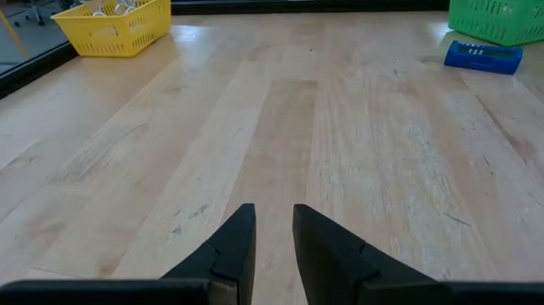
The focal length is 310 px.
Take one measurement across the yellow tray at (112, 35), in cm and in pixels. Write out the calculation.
Physical size ≈ 15.2 cm
Opposite edges: (68, 35), (170, 18)
Size in pixels = √((170 − 68)² + (35 − 18)²) = 103 px
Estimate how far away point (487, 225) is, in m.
0.166
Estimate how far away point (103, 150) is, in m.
0.249
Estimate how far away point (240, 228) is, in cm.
8.4
